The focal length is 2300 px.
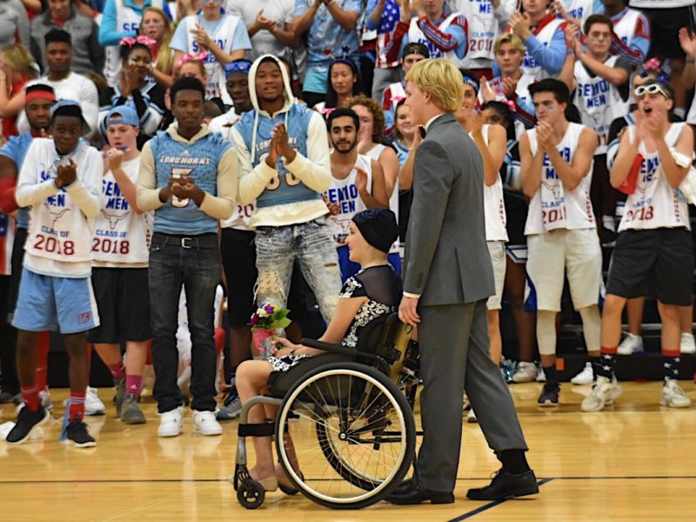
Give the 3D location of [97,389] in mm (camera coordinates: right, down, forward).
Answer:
(-1905, 974, 17494)

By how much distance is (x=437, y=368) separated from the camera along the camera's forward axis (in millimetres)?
9462

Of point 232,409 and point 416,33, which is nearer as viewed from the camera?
point 232,409

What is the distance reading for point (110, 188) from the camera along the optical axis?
14.7 meters

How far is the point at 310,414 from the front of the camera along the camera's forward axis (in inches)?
380

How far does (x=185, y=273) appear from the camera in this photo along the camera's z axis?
13.5 meters

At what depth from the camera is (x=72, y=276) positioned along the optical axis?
13137 millimetres

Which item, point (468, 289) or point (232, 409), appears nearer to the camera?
point (468, 289)

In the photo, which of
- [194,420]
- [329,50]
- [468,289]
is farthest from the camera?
[329,50]

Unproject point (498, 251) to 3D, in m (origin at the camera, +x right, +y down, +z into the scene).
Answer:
(0.97, -0.06, 14.78)

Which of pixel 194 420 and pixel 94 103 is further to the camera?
pixel 94 103

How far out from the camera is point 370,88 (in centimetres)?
2109

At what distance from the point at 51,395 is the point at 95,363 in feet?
1.68

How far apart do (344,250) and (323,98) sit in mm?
5044

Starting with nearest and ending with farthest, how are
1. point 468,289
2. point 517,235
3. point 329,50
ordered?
point 468,289 → point 517,235 → point 329,50

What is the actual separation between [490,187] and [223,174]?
6.73ft

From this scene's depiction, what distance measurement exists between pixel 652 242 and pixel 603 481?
14.2ft

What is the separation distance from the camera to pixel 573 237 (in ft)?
49.8

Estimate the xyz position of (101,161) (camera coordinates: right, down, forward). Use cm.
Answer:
(-145, -59, 1356)

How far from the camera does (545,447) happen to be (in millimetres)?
12302

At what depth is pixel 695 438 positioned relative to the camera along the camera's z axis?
12.5 metres

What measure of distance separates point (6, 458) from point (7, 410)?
3.30m

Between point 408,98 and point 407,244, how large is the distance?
72 cm
